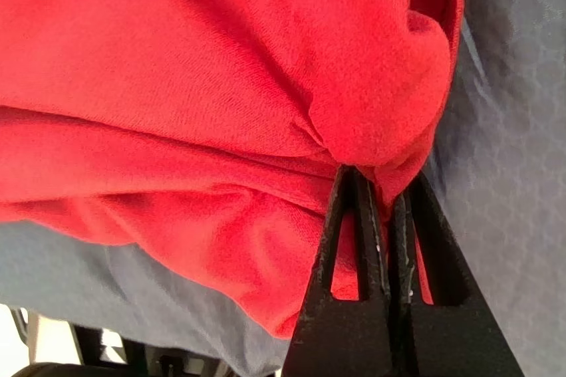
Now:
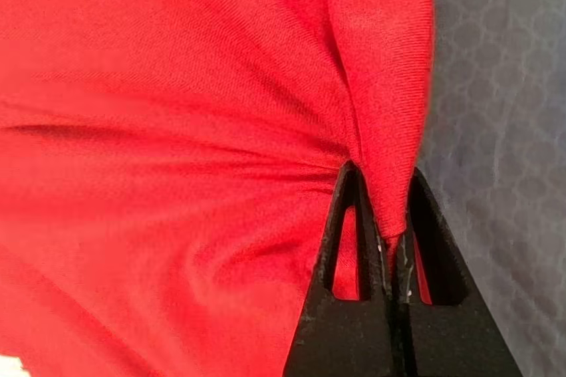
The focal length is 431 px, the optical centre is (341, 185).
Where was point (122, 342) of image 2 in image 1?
out of view
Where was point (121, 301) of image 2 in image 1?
out of view
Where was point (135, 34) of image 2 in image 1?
out of view
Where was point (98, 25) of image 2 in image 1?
out of view
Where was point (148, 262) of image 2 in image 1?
out of view
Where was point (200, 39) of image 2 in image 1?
out of view
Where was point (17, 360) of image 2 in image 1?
out of view
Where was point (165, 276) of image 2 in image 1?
out of view
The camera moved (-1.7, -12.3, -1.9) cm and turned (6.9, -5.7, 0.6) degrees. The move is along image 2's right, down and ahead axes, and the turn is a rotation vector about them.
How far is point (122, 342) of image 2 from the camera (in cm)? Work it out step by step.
Match in image 1: out of view, so can't triangulate
Depth by eye ~ 16.3 cm
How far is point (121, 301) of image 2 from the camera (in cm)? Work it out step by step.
Match in image 1: out of view, so can't triangulate
Depth by eye ~ 15.7 cm
